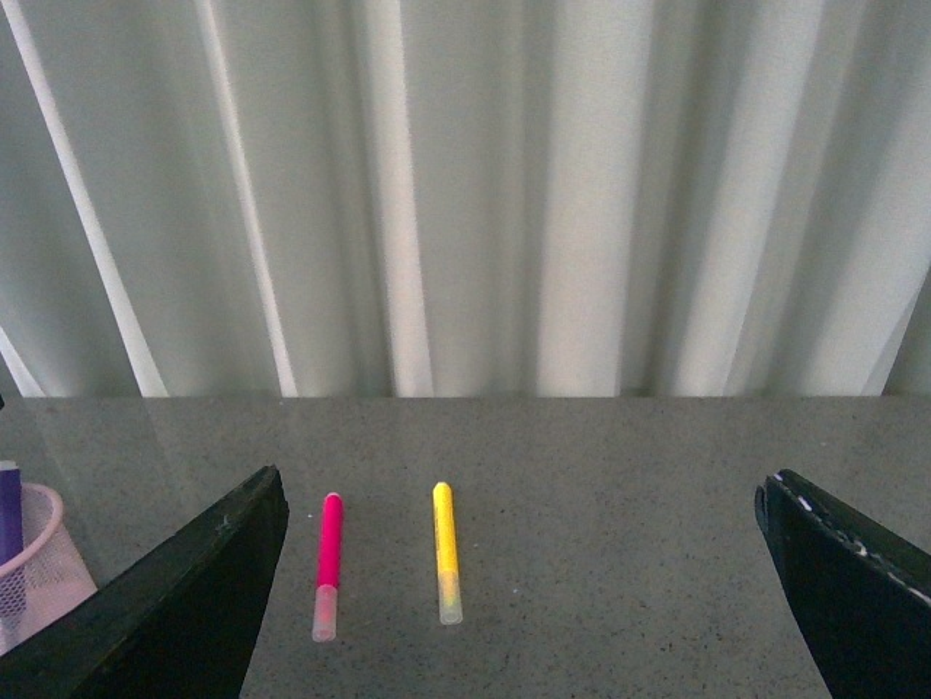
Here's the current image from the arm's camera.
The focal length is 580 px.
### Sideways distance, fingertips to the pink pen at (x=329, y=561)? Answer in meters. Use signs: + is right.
-0.11

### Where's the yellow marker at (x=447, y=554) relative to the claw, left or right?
left

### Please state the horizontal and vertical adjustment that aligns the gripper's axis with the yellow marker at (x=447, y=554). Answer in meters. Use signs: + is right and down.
[-0.02, 0.28]

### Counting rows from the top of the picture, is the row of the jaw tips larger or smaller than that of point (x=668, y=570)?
smaller

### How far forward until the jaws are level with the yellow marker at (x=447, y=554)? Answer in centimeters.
23

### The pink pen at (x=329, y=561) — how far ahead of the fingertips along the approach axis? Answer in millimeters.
222

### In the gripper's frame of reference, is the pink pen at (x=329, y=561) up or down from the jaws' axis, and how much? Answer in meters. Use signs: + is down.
0.28

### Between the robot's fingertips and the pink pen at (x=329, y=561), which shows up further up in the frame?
the robot's fingertips

